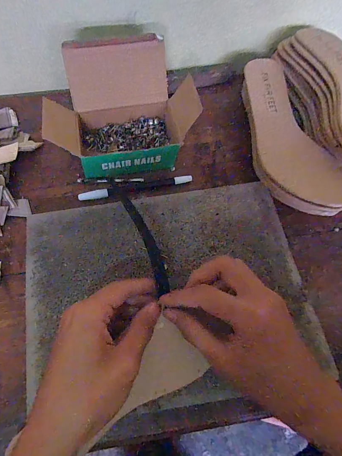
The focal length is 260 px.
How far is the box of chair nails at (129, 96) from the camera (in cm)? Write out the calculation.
Edge pixels: (42, 106), (202, 106)
Actual span across the view ≈ 19.4 cm
Span in the image = 202 − 42 = 160 px
Depth = focal length × actual span ÷ span in the image = 260 × 19.4 ÷ 160 = 31.5 cm
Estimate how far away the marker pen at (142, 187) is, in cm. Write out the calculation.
Edge pixels: (77, 197), (191, 176)
Actual span across the view ≈ 14.6 cm
Span in the image = √((191 − 77)² + (197 − 176)²) = 116 px
Depth = focal length × actual span ÷ span in the image = 260 × 14.6 ÷ 116 = 32.7 cm
